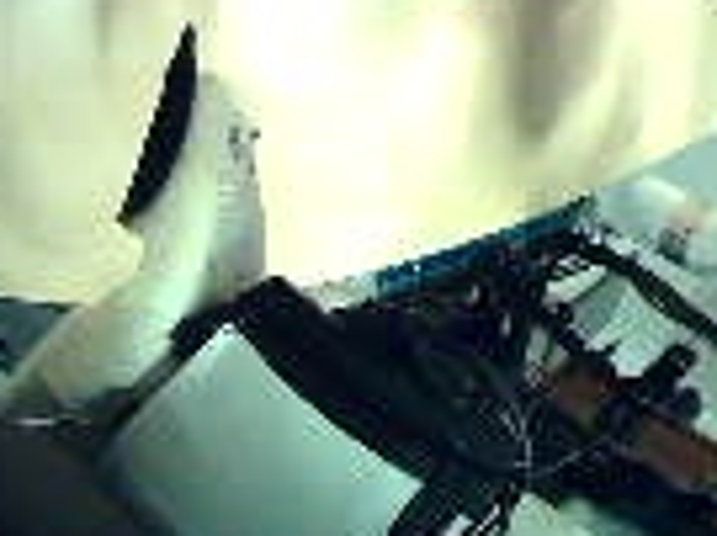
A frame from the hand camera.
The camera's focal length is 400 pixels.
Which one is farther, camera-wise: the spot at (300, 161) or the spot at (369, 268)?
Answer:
the spot at (369, 268)
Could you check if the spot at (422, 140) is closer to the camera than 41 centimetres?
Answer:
yes
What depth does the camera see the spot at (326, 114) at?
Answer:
24.0 centimetres
